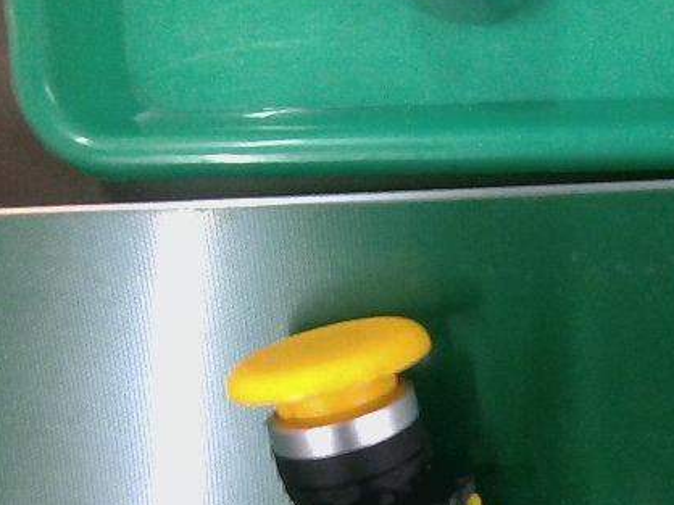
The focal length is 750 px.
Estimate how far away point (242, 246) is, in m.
0.155
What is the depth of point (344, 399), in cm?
13.3
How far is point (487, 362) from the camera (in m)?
0.155
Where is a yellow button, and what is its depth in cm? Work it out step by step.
Pixel: (328, 375)
Opposite edges: (235, 400), (429, 347)
Size in the image = sqrt((429 - 235)^2 + (400 - 347)^2) = 201 px
Physical size ≈ 3.6 cm
Depth = focal length * physical size / size in the image = 750 * 3.6 / 201 = 13.4 cm
